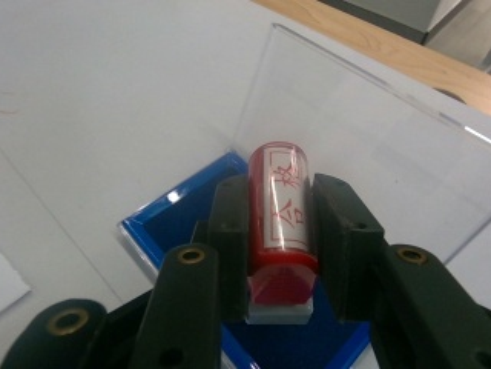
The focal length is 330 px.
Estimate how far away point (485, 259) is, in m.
0.198
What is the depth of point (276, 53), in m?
0.185
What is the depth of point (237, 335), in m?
0.153
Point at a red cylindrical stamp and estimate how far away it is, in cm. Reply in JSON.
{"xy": [281, 248], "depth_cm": 8.6}
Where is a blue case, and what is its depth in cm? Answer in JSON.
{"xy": [324, 343], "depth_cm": 15.3}
